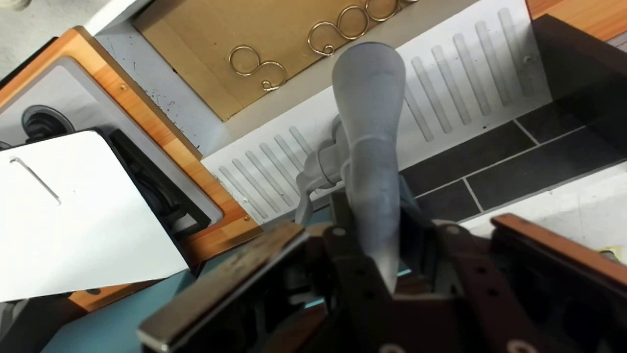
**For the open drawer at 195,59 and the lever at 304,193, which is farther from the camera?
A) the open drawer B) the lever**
A

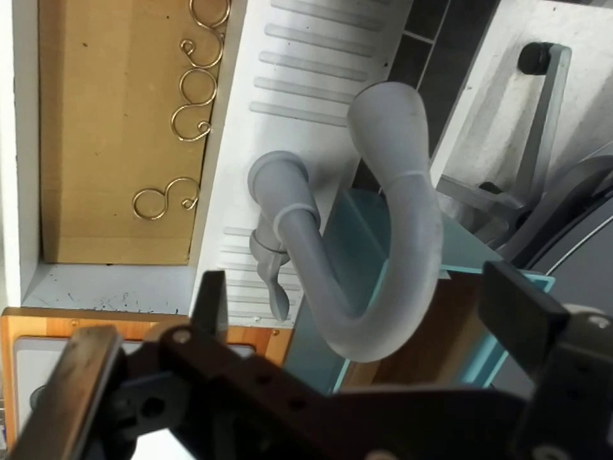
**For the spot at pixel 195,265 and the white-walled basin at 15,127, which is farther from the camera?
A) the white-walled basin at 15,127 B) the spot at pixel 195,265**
B

